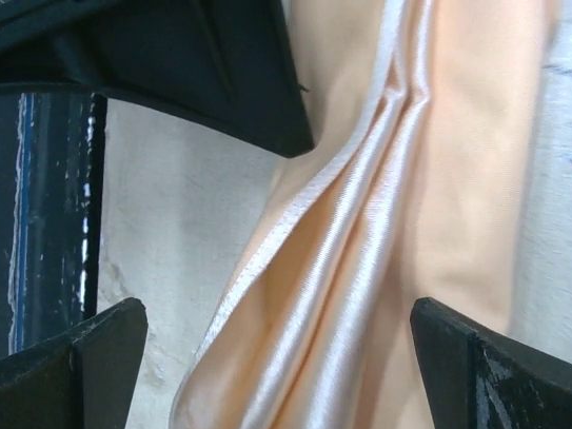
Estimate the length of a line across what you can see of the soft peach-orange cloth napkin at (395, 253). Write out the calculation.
True size ≈ 8.6 cm
Opposite edges: (263, 214), (511, 287)
Size in pixels = √((511 − 263)² + (287 − 214)²) = 259 px
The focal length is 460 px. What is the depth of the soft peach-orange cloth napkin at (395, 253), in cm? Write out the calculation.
Depth = focal length × true size ÷ size in pixels = 460 × 8.6 ÷ 259 = 15.3 cm
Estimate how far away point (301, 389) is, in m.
0.15
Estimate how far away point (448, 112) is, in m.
0.15
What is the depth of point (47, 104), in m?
0.28
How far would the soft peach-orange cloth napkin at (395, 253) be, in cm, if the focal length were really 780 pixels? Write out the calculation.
Depth = focal length × true size ÷ size in pixels = 780 × 8.6 ÷ 259 = 25.9 cm
